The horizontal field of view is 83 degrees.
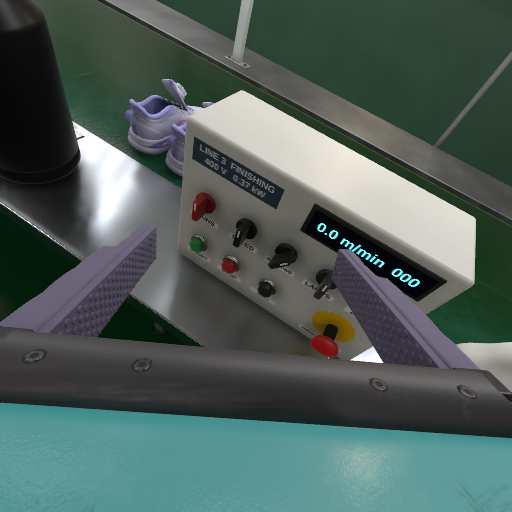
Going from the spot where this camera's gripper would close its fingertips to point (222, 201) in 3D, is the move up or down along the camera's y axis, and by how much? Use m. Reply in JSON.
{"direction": "up", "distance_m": 0.068}

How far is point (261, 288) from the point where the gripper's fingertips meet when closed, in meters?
0.216

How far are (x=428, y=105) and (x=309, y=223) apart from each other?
2249 millimetres

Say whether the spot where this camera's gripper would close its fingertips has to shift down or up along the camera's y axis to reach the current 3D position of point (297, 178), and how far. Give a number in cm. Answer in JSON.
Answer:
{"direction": "up", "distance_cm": 7.8}

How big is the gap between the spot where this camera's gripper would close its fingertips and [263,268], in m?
0.207

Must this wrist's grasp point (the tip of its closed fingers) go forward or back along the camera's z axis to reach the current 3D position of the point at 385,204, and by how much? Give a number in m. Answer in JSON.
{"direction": "forward", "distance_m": 0.102}

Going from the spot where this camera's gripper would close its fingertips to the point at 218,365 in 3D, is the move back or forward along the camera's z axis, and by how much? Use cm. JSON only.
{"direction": "back", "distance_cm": 13.7}

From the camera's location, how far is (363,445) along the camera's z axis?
0.056 metres

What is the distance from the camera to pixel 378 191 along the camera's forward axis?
32.2 cm

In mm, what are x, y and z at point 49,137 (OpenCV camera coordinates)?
(-335, -192, 468)

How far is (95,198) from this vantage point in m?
0.531

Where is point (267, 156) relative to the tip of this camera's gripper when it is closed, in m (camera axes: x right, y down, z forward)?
(0.018, -0.104, 0.099)

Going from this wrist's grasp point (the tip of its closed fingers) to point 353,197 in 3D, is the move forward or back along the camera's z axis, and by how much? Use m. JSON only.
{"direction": "forward", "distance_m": 0.095}

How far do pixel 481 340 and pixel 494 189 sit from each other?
67.2 cm

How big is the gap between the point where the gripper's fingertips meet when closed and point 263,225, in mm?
156

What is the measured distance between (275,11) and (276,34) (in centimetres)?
13.3

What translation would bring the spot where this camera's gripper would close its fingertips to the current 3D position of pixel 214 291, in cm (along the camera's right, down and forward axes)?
(-6.3, 6.1, 27.2)

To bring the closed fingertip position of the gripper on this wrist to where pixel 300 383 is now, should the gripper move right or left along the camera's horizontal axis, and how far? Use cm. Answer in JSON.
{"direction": "right", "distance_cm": 1.7}

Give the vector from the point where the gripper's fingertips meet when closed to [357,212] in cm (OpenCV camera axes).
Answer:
(10.8, -4.2, 8.1)

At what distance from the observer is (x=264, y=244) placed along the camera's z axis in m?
0.380
